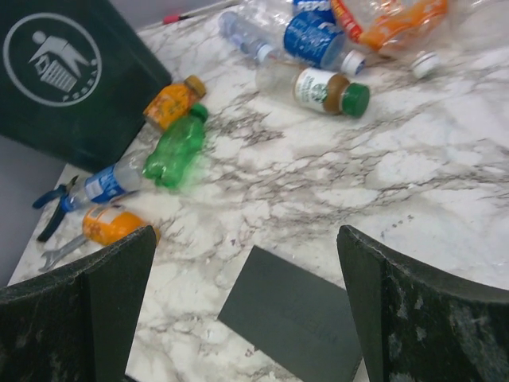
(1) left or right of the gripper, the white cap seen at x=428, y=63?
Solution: Easy: right.
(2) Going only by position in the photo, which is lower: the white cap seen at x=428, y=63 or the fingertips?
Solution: The fingertips are lower in the photo.
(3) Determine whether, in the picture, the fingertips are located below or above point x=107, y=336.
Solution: The fingertips appear above point x=107, y=336 in the picture.
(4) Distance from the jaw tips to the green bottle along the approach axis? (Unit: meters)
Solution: About 0.298 metres.
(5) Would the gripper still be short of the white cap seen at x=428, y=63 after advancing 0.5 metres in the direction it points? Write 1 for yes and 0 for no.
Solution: 0
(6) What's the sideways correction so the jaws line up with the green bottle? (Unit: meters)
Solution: I'd say 0.113 metres to the left.
